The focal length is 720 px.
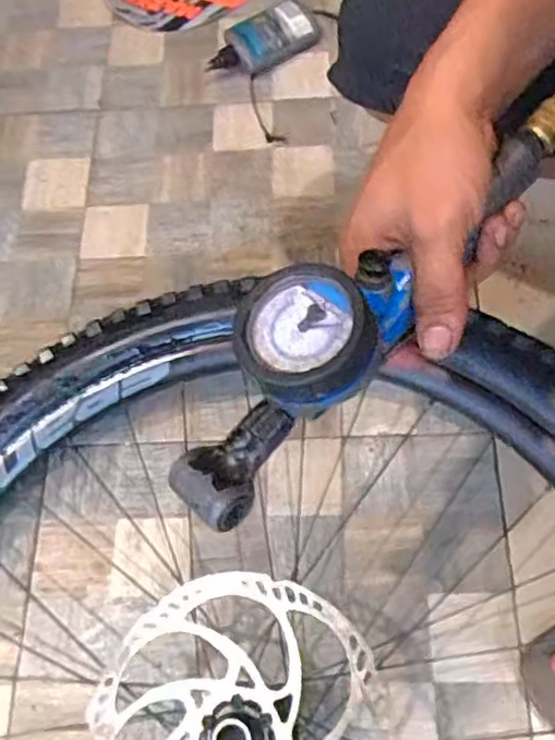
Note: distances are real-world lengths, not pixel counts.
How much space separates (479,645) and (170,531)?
268 mm

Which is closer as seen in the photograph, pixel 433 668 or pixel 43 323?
pixel 433 668

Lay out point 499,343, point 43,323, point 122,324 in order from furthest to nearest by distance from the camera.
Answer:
point 43,323 > point 122,324 > point 499,343

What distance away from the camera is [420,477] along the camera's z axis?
0.623m

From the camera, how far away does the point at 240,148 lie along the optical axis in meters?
0.783

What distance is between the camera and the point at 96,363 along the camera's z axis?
2.009ft

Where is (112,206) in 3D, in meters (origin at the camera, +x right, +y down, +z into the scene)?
(-0.174, -0.174, 0.767)

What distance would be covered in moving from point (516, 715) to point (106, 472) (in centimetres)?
38.9

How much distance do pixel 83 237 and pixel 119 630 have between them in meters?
0.391

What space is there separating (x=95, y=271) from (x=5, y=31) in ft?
1.272

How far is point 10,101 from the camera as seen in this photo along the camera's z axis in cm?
83.8

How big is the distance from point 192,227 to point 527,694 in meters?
0.524

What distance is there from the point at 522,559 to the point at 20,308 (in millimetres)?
525

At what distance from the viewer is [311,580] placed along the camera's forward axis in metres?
0.598

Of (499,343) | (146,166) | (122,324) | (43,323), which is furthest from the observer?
(146,166)

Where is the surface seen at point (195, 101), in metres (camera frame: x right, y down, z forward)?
(-0.092, -0.303, 0.811)

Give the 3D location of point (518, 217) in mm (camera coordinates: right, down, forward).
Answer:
(124, -78, 365)

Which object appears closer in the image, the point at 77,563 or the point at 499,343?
the point at 499,343

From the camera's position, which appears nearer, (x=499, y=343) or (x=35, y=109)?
(x=499, y=343)

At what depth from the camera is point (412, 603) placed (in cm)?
58.6

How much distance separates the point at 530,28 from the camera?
34.7 centimetres

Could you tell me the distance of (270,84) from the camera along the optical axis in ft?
2.672

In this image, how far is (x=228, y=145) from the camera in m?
0.784
